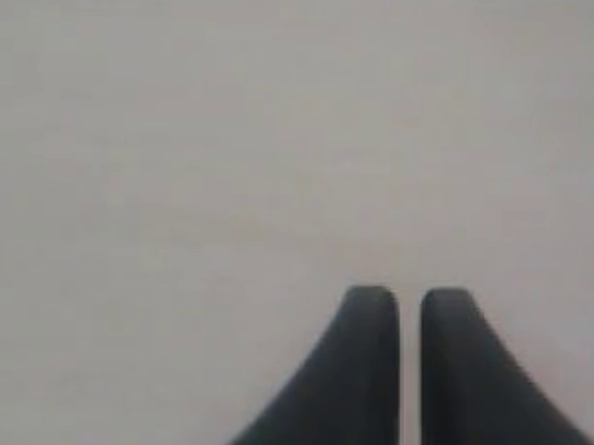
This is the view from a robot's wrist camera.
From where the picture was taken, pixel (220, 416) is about 29.4 centimeters away.
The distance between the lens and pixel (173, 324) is 32.6 centimeters.
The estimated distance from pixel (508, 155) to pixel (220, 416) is 17.3 centimeters.
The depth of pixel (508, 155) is 39.8 centimeters.
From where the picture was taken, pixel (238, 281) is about 34.1 centimeters away.
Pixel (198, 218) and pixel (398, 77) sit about 13.5 centimeters from each other.
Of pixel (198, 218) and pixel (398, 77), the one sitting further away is pixel (398, 77).
